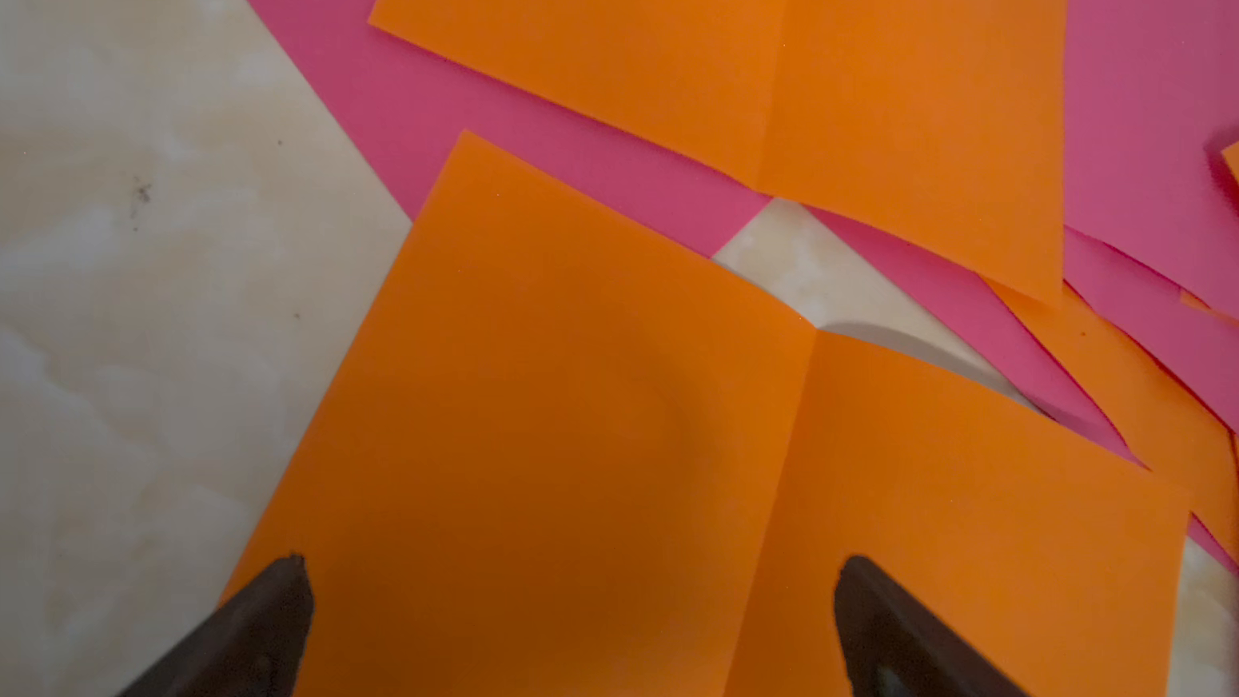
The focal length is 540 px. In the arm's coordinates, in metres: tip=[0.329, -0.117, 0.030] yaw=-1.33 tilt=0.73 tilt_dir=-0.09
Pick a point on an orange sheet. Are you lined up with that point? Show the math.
Orange sheet: at (561, 400)
Where the gripper would land if it went straight down: (553, 568)
Offset right in the image: about 0.002 m
Offset up in the image: about 0.032 m
Image right, in the arm's axes = (cos(yaw), sin(yaw)) = (cos(-1.33), sin(-1.33)) = (0.238, -0.971)
Image up, in the arm's axes = (-sin(yaw), cos(yaw)) = (0.971, 0.238)
Move = offset right * image right + offset up * image up = 0.002 * (0.238, -0.971) + 0.032 * (0.971, 0.238) = (0.032, 0.006) m
New position = tip + move = (0.329, -0.117) + (0.032, 0.006) = (0.361, -0.111) m
Distance to move = sqrt(0.032^2 + 0.006^2) = 0.033 m
Lined up (within 0.02 m)? 0.033 >= 0.02, so no
